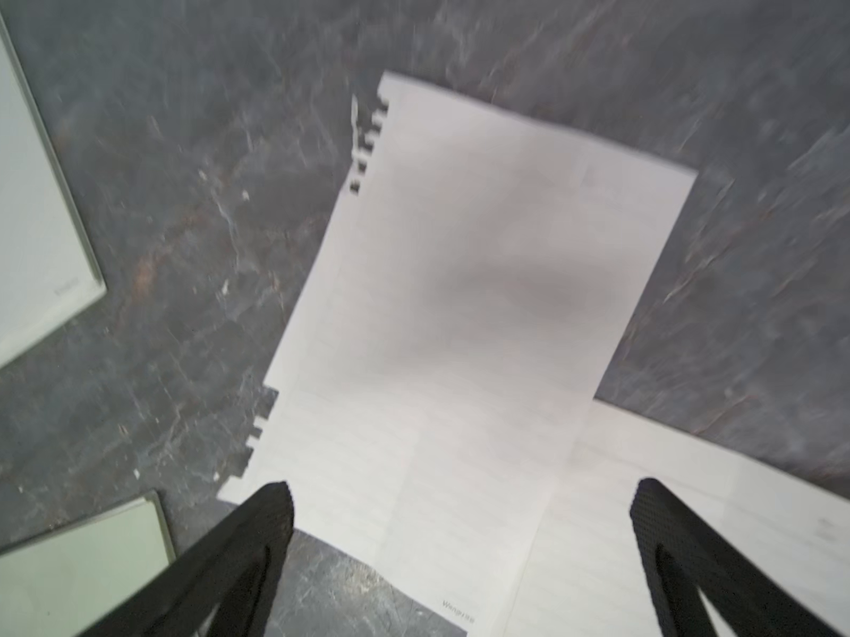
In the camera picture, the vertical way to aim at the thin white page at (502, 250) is up.
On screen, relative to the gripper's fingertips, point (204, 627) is lower.
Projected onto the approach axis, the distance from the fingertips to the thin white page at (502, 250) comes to 0.103 m.
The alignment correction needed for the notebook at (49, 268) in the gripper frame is 0.261 m left and 0.009 m up.
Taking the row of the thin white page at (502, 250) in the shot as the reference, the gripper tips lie below it.
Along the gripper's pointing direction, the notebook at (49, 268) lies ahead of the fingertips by 0.146 m.
